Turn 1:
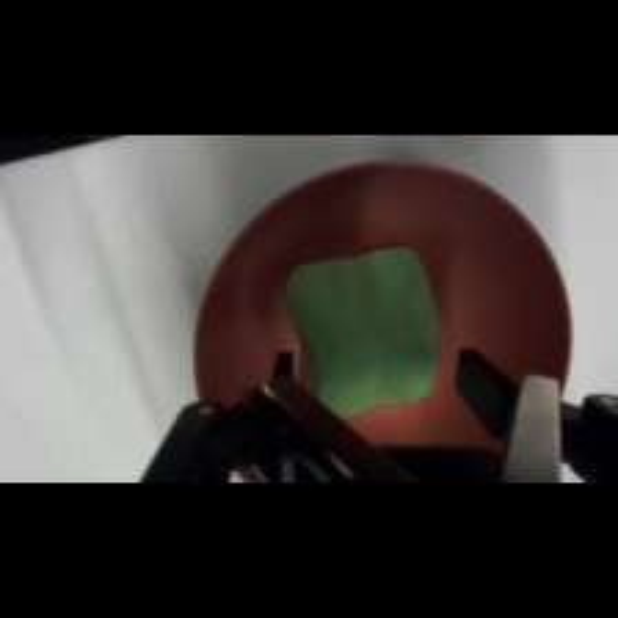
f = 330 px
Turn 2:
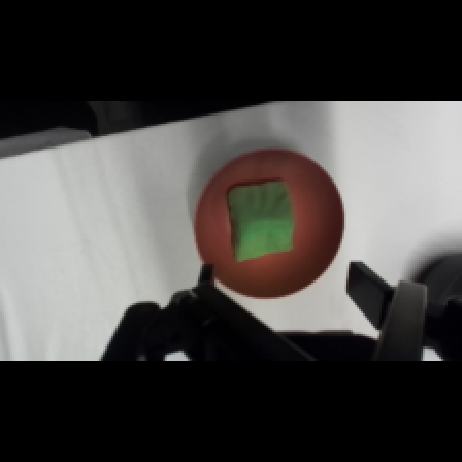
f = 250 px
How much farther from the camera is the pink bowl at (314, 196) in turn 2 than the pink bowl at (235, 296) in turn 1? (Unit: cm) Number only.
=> 14.8
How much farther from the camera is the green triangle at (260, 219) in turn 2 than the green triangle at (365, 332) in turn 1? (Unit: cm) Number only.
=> 11.8
